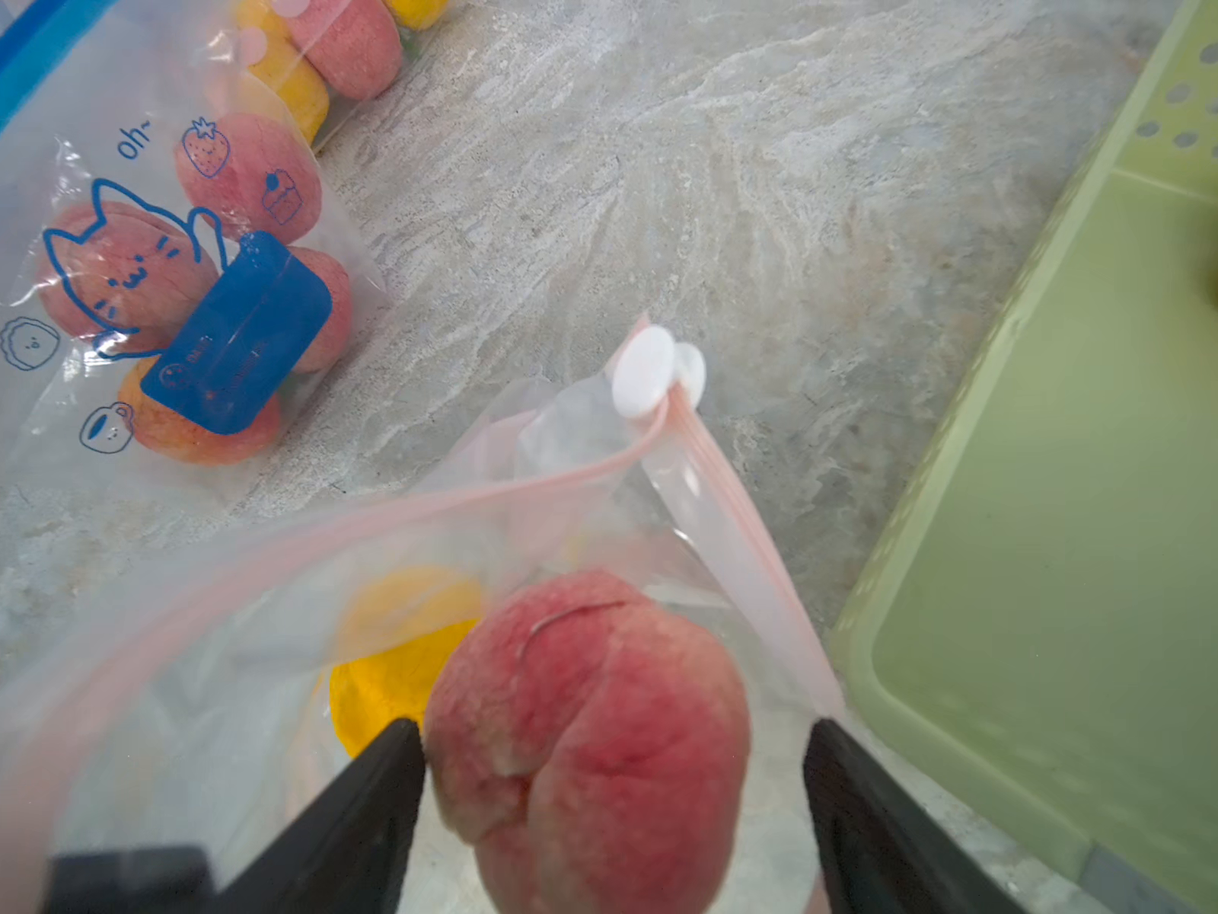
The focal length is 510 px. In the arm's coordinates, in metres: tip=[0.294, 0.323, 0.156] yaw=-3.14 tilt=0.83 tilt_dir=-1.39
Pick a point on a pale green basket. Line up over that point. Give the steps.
Pale green basket: pixel (1104, 645)
Spot straight below the gripper: (621, 749)
Gap right in the image ≈ 0.170 m
Gap up in the image ≈ 0.022 m
Image right, in the arm's axes = (cos(yaw), sin(yaw)) = (cos(-3.14), sin(-3.14)) = (-1.000, -0.002)
Image up, in the arm's axes = (-sin(yaw), cos(yaw)) = (0.002, -1.000)
Move = gap right · image right + gap up · image up = 0.170 · (-1.000, -0.002) + 0.022 · (0.002, -1.000) = (-0.170, -0.022) m
Goal = tip + move = (0.294, 0.323) + (-0.170, -0.022) = (0.124, 0.301) m
Length of the move = √((-0.170)² + (-0.022)²) = 0.171 m
Already lined up (within 0.02 m)? 0.171 ≥ 0.02, so no
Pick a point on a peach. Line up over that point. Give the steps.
Peach: pixel (587, 728)
Spot straight below the gripper: (621, 749)
Gap right in the image ≈ -0.003 m
Gap up in the image ≈ 0.004 m
Image right, in the arm's axes = (cos(yaw), sin(yaw)) = (cos(-3.14), sin(-3.14)) = (-1.000, -0.002)
Image up, in the arm's axes = (-sin(yaw), cos(yaw)) = (0.002, -1.000)
Move = gap right · image right + gap up · image up = -0.003 · (-1.000, -0.002) + 0.004 · (0.002, -1.000) = (0.003, -0.004) m
Goal = tip + move = (0.294, 0.323) + (0.003, -0.004) = (0.297, 0.319) m
Length of the move = √(0.003² + (-0.004)²) = 0.005 m
Already lined up (within 0.02 m)? 0.005 < 0.02, so yes
